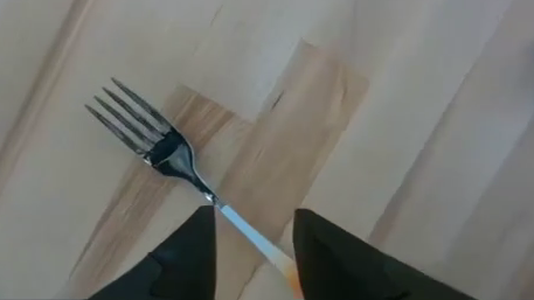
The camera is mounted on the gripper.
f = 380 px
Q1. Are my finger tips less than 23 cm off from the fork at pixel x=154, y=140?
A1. yes

